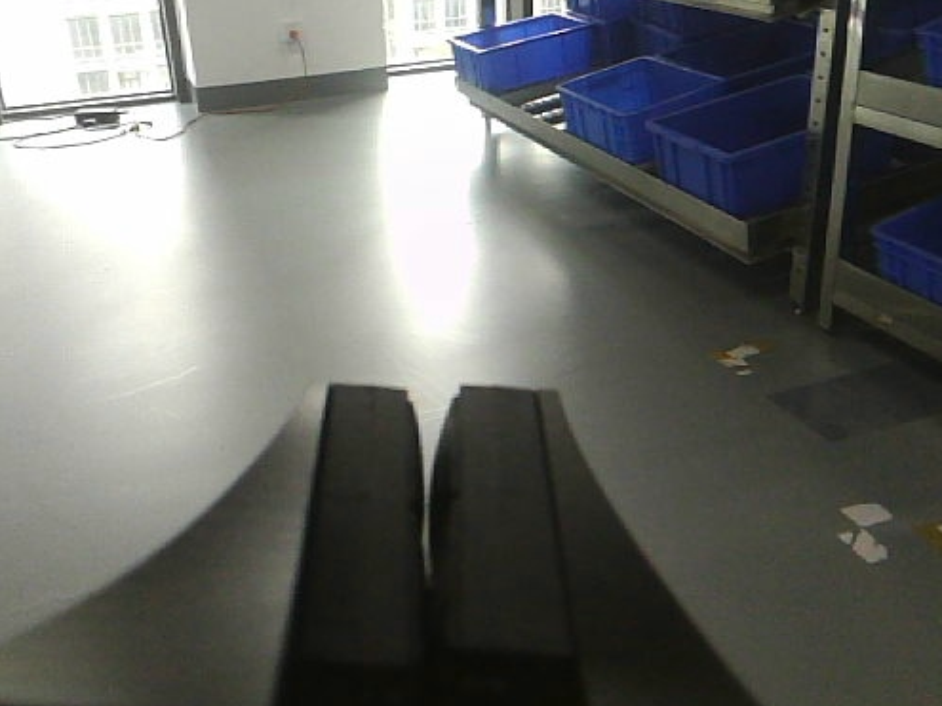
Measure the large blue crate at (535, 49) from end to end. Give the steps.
True size ~ 46.2 cm
Edges: (458, 68), (597, 35)
Apparent size = sqrt((597 - 458)**2 + (68 - 35)**2) = 143 px
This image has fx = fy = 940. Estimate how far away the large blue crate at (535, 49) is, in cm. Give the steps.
Depth = focal length * true size / apparent size = 940 * 46.2 / 143 = 303.7 cm
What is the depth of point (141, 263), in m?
2.49
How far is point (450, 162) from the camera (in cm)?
308.3
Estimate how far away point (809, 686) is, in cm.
117.4
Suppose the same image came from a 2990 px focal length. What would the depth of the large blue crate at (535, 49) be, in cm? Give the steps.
Depth = focal length * true size / apparent size = 2990 * 46.2 / 143 = 966.0 cm
